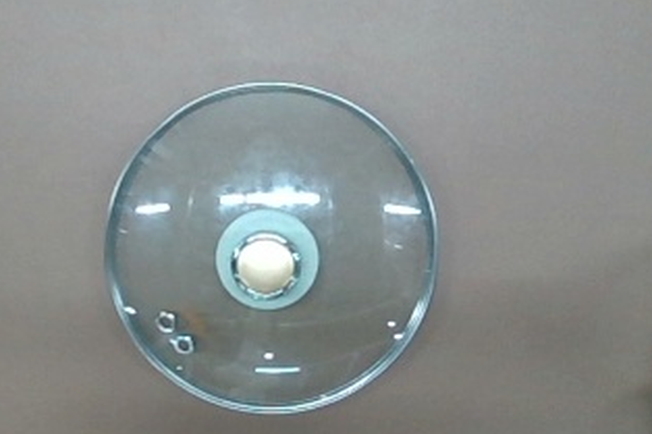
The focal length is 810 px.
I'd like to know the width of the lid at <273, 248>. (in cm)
23.6 centimetres.
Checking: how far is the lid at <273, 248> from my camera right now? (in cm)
55.8 centimetres.
